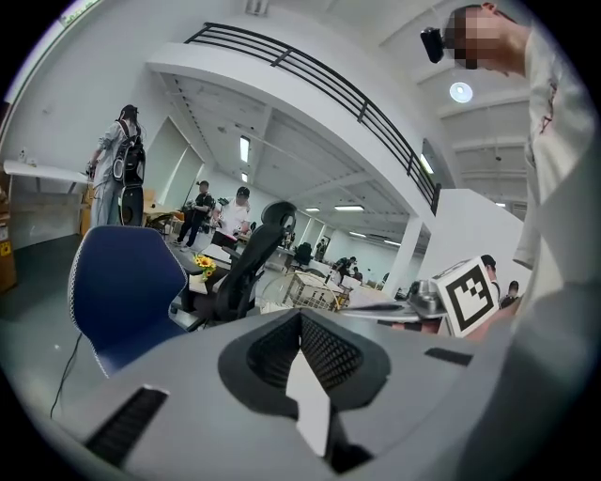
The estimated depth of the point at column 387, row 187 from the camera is 2140 mm.
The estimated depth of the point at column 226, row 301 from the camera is 678 mm.
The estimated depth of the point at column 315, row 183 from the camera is 3933 mm.
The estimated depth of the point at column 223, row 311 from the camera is 669 mm.
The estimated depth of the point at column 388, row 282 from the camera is 2633 mm.
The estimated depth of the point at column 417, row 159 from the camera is 2475 mm.
